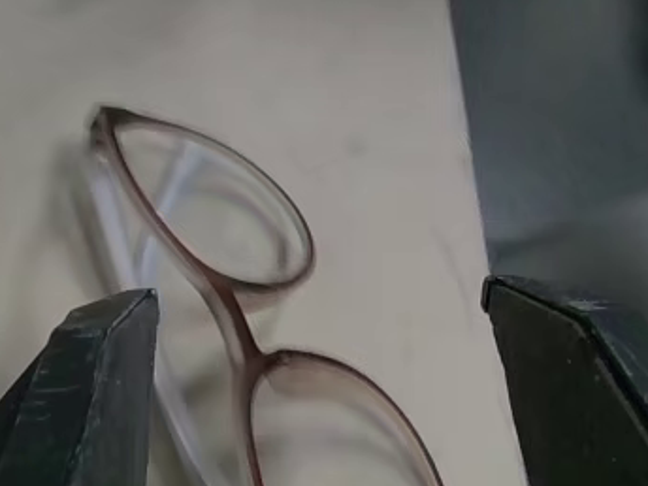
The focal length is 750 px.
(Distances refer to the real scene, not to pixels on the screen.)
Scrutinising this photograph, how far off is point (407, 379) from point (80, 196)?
0.082 m

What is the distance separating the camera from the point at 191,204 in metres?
0.169

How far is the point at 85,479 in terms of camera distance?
0.212 ft

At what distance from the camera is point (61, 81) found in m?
0.178

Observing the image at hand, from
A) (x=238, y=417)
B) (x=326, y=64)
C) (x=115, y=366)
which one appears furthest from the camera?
(x=326, y=64)

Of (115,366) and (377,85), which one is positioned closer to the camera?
(115,366)

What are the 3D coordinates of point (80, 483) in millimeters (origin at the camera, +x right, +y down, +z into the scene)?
(-21, 21, 63)

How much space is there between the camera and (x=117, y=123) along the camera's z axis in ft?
0.566

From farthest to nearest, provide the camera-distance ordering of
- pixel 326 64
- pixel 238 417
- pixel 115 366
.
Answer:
1. pixel 326 64
2. pixel 238 417
3. pixel 115 366

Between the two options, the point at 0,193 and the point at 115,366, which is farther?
the point at 0,193

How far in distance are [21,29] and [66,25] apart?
0.012 meters

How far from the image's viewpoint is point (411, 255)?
0.578 feet

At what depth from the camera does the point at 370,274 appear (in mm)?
171

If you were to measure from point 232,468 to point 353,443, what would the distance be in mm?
25

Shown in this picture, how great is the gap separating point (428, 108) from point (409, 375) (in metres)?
0.077

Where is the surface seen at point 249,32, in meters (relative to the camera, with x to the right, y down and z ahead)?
(-0.020, -0.057, 0.201)

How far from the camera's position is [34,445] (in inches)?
2.57

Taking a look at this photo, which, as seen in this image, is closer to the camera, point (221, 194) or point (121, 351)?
point (121, 351)

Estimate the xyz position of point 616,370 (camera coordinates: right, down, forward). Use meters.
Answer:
(0.029, 0.013, 0.077)

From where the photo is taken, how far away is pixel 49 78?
0.178 metres

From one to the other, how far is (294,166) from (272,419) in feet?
0.206

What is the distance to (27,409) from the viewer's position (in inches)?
2.74

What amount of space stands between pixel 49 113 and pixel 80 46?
0.078ft
